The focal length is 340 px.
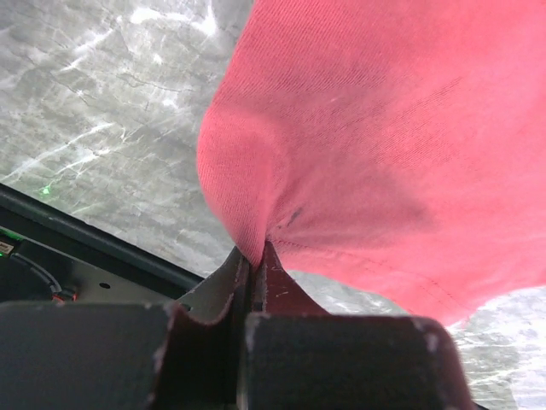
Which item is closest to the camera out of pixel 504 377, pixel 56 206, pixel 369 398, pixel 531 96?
pixel 369 398

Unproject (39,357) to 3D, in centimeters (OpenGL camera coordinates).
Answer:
(-2.1, -1.4, -3.0)

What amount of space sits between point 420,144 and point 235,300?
3.33 inches

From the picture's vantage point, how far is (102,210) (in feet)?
0.513

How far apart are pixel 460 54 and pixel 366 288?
12.5 cm

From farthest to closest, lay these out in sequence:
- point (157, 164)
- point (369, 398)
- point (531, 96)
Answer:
point (157, 164) → point (531, 96) → point (369, 398)

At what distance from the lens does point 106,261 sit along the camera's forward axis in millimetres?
181

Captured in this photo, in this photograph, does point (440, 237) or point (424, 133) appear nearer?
point (424, 133)

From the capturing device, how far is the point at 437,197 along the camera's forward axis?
0.440 ft

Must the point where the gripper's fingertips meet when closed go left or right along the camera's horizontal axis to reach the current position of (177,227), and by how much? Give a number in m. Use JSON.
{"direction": "left", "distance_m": 0.040}

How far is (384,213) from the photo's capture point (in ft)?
0.466

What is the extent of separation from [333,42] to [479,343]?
24.1 centimetres

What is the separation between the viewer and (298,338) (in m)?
0.031

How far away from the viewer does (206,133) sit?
0.117m

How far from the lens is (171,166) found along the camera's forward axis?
0.134 metres

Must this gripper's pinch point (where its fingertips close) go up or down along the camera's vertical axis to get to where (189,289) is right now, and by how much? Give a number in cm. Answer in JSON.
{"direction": "down", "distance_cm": 3.1}

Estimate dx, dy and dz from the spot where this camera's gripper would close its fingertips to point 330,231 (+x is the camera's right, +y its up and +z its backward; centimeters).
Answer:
(3.2, 0.7, -0.2)

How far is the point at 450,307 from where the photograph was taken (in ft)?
0.621

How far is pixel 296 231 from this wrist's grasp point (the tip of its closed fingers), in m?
0.018

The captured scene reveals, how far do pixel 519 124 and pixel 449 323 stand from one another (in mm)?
135

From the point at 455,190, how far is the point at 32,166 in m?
0.174

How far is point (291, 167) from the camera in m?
0.128

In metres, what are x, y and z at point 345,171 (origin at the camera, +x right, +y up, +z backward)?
(0.029, 0.014, -0.129)

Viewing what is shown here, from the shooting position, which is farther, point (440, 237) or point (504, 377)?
point (504, 377)

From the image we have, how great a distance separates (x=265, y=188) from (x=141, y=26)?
0.066 m

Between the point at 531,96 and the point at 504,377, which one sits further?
the point at 504,377

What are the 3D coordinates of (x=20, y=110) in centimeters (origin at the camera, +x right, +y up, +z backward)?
(-9.1, 3.5, -11.9)
